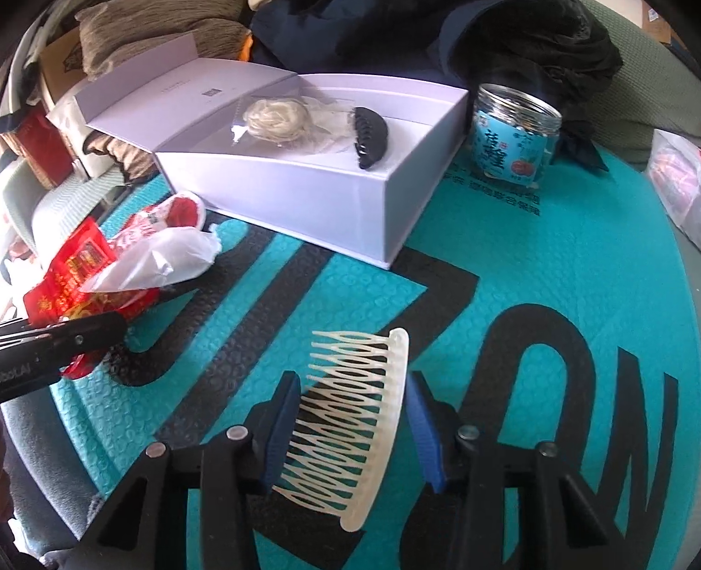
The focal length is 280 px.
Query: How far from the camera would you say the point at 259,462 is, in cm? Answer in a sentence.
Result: The depth is 6.3 cm.
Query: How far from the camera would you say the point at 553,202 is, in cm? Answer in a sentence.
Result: The depth is 19.8 cm.
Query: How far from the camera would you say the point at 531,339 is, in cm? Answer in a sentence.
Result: The depth is 13.1 cm.
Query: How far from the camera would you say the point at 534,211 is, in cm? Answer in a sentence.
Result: The depth is 19.0 cm.
